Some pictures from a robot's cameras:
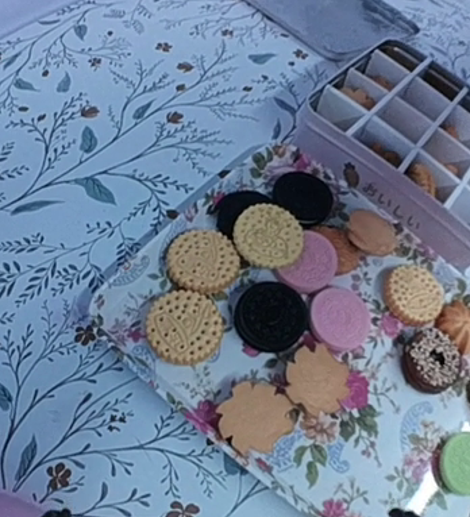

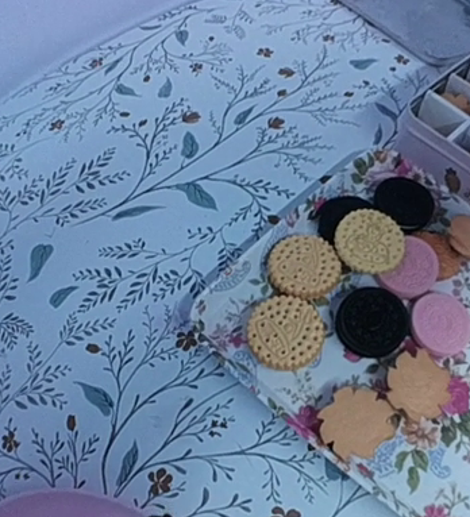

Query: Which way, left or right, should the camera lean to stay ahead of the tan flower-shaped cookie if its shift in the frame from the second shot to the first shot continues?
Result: left
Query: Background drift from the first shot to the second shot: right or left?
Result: right
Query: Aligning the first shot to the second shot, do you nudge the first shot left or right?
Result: right
